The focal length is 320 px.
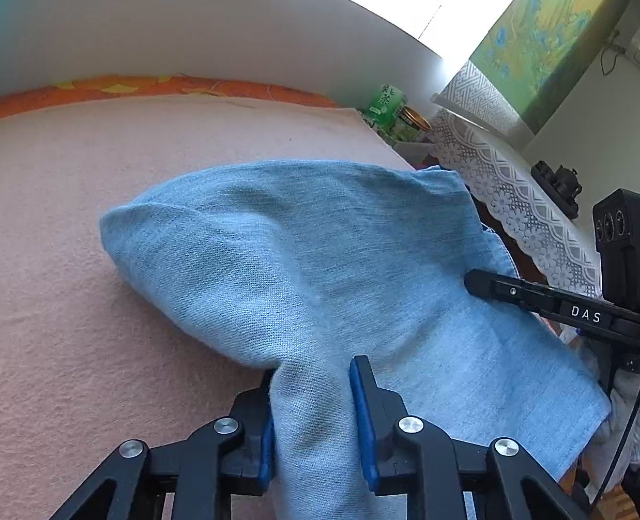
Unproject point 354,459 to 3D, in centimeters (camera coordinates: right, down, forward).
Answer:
(1.0, 5.6, 7.7)

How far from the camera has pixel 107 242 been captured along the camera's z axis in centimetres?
11.3

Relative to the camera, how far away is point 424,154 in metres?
0.668

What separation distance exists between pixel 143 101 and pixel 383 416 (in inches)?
13.73

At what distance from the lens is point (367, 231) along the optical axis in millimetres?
173

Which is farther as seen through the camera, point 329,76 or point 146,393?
point 329,76

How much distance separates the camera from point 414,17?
133.2 centimetres

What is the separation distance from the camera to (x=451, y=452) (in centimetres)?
6.1

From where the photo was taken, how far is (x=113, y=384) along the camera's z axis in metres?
0.107

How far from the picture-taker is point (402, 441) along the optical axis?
0.068m

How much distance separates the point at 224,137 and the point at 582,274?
33.44 inches

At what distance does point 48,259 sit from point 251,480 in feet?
0.505

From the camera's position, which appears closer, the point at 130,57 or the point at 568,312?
the point at 568,312

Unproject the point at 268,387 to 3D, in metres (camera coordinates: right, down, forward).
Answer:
(-0.016, 0.039, 0.092)

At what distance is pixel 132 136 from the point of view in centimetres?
22.3

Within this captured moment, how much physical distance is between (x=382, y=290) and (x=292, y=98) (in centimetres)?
39.3

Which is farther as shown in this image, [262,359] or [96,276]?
[96,276]

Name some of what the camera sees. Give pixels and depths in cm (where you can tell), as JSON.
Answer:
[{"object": "pants", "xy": [324, 271], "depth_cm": 15.1}, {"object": "pink blanket", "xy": [14, 302]}]
